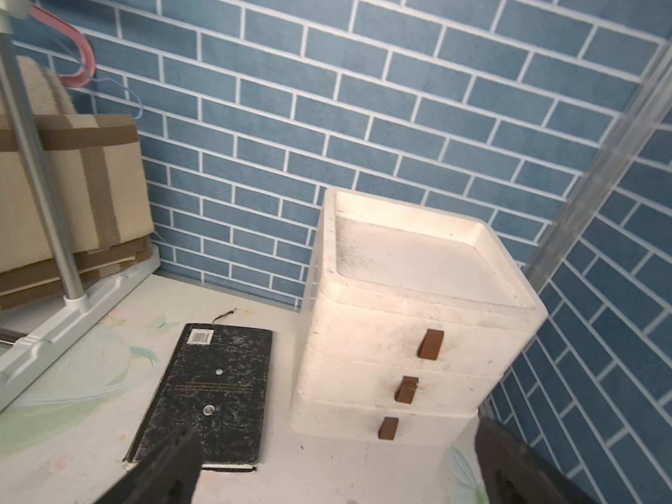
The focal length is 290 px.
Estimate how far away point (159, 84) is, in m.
0.478
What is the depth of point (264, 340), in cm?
52.4
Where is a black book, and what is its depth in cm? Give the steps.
Position in the image: (213, 388)
Opposite edges: (155, 391), (265, 403)
Span in the image = sqrt((265 - 155)^2 + (403 - 391)^2) = 111 px
Real span: about 15.4 cm
Distance = focal length * real span / span in the image = 290 * 15.4 / 111 = 40.2 cm
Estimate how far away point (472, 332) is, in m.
0.318
